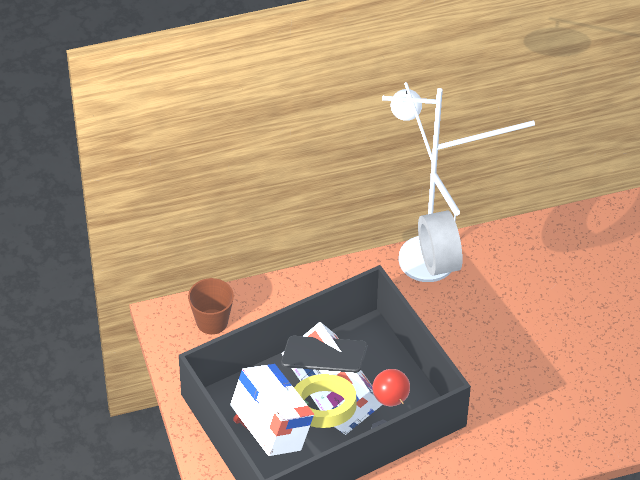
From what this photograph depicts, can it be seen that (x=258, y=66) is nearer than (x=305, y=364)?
No

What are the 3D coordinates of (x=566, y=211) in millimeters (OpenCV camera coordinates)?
(461, -53, 4079)

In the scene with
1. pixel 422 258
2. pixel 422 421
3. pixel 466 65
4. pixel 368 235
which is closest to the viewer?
pixel 422 421

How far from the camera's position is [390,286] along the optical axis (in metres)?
3.817

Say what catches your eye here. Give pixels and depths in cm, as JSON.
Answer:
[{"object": "cup", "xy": [211, 304], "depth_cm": 391.5}, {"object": "box", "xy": [271, 409], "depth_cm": 358.7}]

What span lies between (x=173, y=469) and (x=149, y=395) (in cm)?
17.8

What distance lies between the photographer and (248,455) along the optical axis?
11.776ft

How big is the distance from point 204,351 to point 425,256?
418 millimetres

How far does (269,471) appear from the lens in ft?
12.167

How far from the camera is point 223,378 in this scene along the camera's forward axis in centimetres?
382.7

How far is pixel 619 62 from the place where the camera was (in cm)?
437.7

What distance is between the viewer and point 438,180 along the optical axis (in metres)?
3.782

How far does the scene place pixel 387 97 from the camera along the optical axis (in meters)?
3.620

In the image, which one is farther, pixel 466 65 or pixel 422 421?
pixel 466 65

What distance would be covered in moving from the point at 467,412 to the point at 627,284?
0.441m

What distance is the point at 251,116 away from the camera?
4175 millimetres

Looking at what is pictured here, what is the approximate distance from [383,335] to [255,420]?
36.6 cm

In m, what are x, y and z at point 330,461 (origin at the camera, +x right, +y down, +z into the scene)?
(0.017, 0.367, 3.614)
